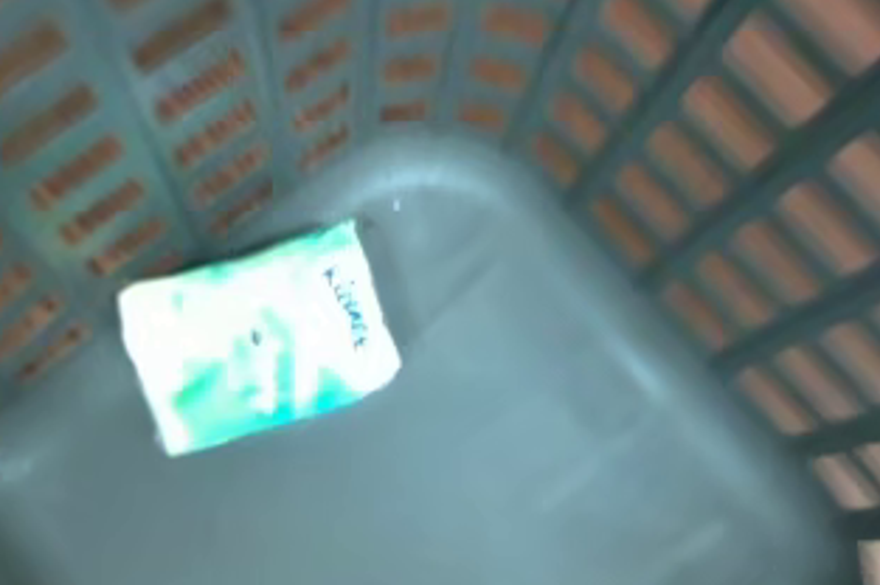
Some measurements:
Input: Of the two upright gridlines in a rule-of-thirds overlay, which one, left or right, is more distant from the teal packet at x=260, y=344?
Output: right
Input: Would turning the camera to the right make the teal packet at x=260, y=344 drift toward the edge of the frame?
Output: yes
